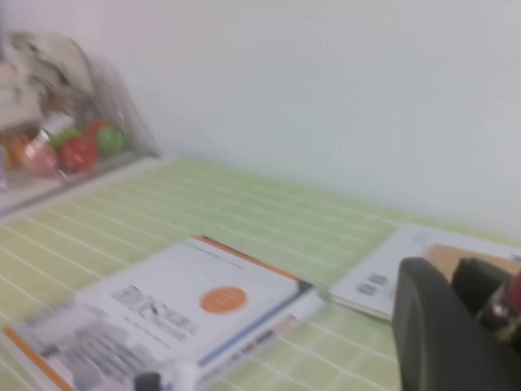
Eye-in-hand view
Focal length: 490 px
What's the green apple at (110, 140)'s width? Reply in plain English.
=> The breadth of the green apple at (110, 140) is about 7.5 centimeters.
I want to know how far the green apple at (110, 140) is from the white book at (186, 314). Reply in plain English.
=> The estimated distance from the white book at (186, 314) to the green apple at (110, 140) is 78.7 centimeters.
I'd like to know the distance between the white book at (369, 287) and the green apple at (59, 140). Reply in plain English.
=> As the crow flies, the white book at (369, 287) to the green apple at (59, 140) is 81.7 centimeters.
